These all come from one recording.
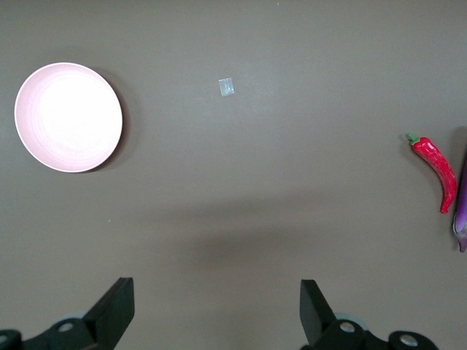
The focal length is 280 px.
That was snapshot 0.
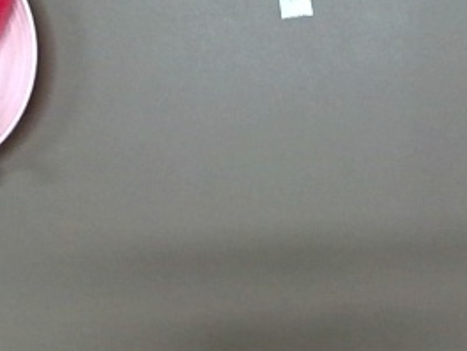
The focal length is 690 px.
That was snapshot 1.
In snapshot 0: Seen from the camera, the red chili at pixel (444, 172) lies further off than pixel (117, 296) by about 15 in.
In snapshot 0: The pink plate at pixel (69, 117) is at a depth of 21 in.
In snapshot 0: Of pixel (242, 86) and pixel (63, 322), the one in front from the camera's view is pixel (63, 322).
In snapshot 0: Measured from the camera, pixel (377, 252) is 22 in away.
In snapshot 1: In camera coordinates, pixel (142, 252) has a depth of 22 in.
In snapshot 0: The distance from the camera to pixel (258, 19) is 20 in.
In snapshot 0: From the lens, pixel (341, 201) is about 22 in away.
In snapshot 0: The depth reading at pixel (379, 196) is 22 in.
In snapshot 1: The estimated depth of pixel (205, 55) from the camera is 21 in.
